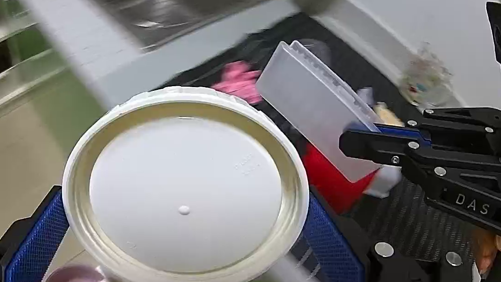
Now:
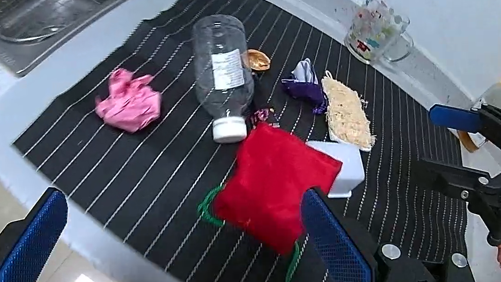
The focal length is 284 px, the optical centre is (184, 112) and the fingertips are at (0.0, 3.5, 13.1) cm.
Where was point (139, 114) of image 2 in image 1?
[250, 95]
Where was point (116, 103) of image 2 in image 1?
[230, 85]
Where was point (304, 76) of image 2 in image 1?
[363, 101]
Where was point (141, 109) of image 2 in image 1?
[251, 93]
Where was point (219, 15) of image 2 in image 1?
[309, 40]
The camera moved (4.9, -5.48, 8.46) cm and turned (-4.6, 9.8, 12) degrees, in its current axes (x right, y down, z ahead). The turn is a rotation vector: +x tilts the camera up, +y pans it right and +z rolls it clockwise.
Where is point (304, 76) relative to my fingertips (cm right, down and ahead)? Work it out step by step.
Same point in image 1: (363, 101)
Lens distortion: too large to triangulate
Depth by eye ≈ 33.0 cm
Right of the camera ≈ 14.9 cm
Down from the camera ≈ -4.4 cm
From the fingertips = (right, down, depth) - fingertips = (14.9, -4.4, 33.0) - (0.0, 3.5, 13.1) = (14.9, -7.9, 19.9) cm
Would the fingertips close on that exact spot? no
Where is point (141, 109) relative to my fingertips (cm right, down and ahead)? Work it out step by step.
Same point in image 1: (251, 93)
Lens distortion: small
With the camera's turn undone = (251, 93) rotated by (4.6, -9.8, -12) degrees = (194, 62)
Parallax in x = 194 - 141 = 53 px
Pixels from centre = 194 - 184 = 10 px
Depth = (focal length * move right - pixels from centre * move ahead) / parallax = (284 * 4.9 - 10 * 8.46) / 53 = (1391.6 - 84.6) / 53 = 1307 / 53 = 24.7 cm
Right of the camera = (x - centre x) * depth / focal length = (141 - 184) * 24.7 / 284 = -3.7 cm
Down from the camera = (y - centre y) * depth / focal length = (109 - 112) * 24.7 / 284 = -0.3 cm
From the fingertips = (right, down, depth) - fingertips = (-3.7, -0.3, 24.7) - (0.0, 3.5, 13.1) = (-3.7, -3.8, 11.6) cm
Would the fingertips close on that exact spot? no
